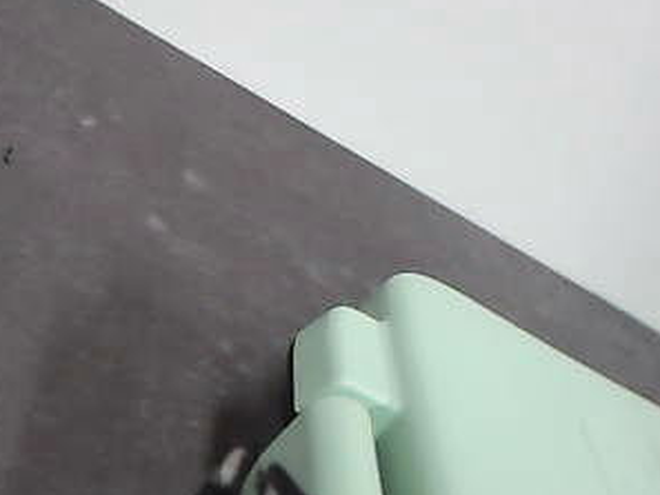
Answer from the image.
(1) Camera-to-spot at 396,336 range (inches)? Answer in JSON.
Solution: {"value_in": 13.0}
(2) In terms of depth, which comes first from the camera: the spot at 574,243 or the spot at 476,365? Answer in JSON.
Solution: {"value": "spot at 476,365"}
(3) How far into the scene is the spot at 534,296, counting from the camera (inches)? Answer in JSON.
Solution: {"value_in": 28.9}
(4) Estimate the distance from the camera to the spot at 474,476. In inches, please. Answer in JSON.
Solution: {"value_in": 10.8}
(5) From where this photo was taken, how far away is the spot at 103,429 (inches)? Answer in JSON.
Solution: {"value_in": 13.3}
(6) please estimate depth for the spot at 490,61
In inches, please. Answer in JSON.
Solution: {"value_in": 28.9}
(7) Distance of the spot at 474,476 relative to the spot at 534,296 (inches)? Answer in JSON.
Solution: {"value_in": 18.6}
